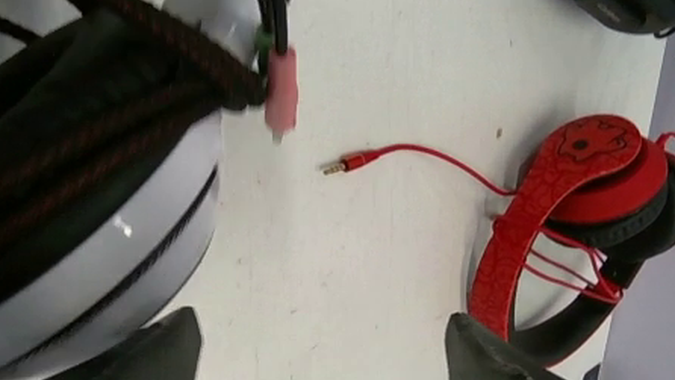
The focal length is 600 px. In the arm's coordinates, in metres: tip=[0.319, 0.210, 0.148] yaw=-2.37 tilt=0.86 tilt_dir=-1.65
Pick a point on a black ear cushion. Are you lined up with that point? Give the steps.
Black ear cushion: pixel (669, 227)
Going straight down, the gripper lands at: (120, 213)
Gap right in the picture ≈ 0.341 m
Gap up in the picture ≈ -0.054 m
Picture right, in the arm's axes = (cos(yaw), sin(yaw)) = (cos(-2.37), sin(-2.37)) = (-0.717, -0.697)
Picture up, in the arm's axes = (-sin(yaw), cos(yaw)) = (0.697, -0.717)
Move = gap right × picture right + gap up × picture up = 0.341 × (-0.717, -0.697) + (-0.054) × (0.697, -0.717) = (-0.282, -0.199) m
Target = tip + move = (0.319, 0.210) + (-0.282, -0.199) = (0.037, 0.011) m
Distance to move = √((-0.282)² + (-0.199)²) = 0.345 m
Lined up (within 0.02 m)? 0.345 ≥ 0.02, so no
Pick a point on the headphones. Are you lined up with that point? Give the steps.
Headphones: pixel (603, 185)
Going straight down, the gripper lands at: (120, 213)
Gap right in the picture ≈ 0.268 m
Gap up in the picture ≈ -0.017 m, ignoring height (the point only appears above the landing spot because of the viewpoint)
Picture right, in the arm's axes = (cos(yaw), sin(yaw)) = (cos(-2.37), sin(-2.37)) = (-0.717, -0.697)
Picture up, in the arm's axes = (-sin(yaw), cos(yaw)) = (0.697, -0.717)
Move = gap right × picture right + gap up × picture up = 0.268 × (-0.717, -0.697) + (-0.017) × (0.697, -0.717) = (-0.204, -0.175) m
Target = tip + move = (0.319, 0.210) + (-0.204, -0.175) = (0.115, 0.035) m
Distance to move = √((-0.204)² + (-0.175)²) = 0.269 m
Lined up (within 0.02 m)? 0.269 ≥ 0.02, so no
